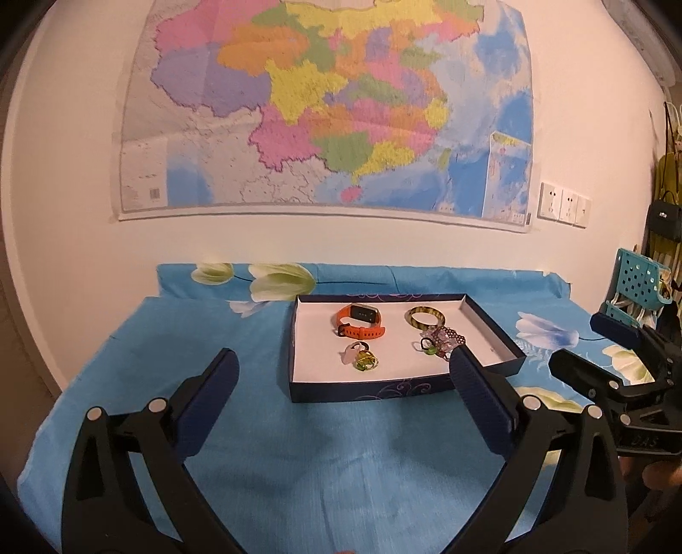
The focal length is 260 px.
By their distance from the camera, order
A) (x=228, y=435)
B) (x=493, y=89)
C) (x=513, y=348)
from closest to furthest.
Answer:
(x=228, y=435), (x=513, y=348), (x=493, y=89)

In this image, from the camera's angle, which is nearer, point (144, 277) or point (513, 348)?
point (513, 348)

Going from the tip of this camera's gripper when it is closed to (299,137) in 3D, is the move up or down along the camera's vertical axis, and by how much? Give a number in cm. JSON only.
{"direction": "up", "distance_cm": 26.9}

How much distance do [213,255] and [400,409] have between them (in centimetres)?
42.0

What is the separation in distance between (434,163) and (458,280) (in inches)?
9.39

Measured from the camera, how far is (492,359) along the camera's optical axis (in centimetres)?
31.5

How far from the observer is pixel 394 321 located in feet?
1.311

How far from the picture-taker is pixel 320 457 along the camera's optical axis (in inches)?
7.37

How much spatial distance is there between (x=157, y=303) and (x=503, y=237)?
71.2 centimetres

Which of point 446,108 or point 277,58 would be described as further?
point 446,108

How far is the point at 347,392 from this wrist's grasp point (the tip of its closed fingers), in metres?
0.142

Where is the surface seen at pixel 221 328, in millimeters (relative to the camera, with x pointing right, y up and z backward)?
(-175, -78, -345)

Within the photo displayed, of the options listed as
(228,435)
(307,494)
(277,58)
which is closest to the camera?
(307,494)

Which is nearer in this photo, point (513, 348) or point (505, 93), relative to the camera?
point (513, 348)

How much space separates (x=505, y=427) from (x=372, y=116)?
46.4cm

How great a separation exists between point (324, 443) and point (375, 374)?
11.2 cm

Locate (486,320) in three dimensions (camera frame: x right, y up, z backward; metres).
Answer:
(0.228, -0.073, -0.369)

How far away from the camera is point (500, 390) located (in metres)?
0.070

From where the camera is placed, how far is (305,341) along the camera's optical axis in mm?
342

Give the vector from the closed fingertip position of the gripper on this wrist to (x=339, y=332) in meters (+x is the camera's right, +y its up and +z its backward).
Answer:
(-0.004, -0.045, -0.225)

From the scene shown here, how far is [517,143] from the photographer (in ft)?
1.396

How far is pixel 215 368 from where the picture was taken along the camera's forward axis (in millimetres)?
86

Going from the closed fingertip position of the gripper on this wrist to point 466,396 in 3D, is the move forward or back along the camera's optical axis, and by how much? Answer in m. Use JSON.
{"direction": "back", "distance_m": 0.042}

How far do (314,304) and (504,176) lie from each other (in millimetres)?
468

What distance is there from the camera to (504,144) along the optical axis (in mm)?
426

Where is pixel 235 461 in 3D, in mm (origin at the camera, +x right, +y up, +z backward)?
(-93, -161, -169)

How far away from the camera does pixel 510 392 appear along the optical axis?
0.223 feet
